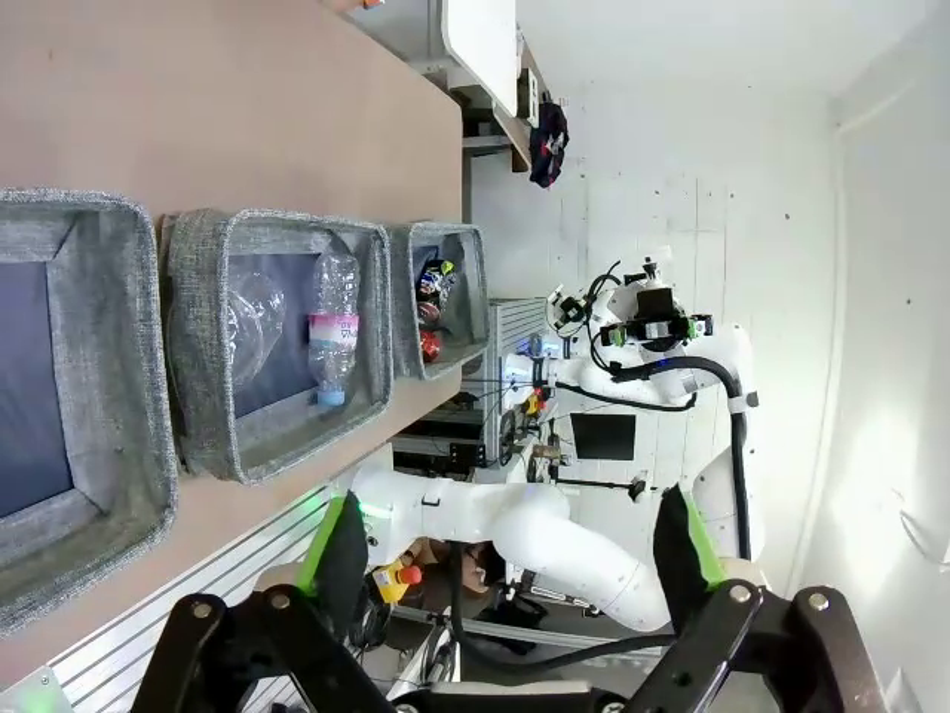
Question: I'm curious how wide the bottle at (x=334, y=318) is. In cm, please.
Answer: 6

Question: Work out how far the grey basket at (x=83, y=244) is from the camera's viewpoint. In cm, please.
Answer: 29

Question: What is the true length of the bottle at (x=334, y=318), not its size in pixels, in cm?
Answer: 18

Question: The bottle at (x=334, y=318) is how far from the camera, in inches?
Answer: 24

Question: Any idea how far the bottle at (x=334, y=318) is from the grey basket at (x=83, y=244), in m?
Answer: 0.34

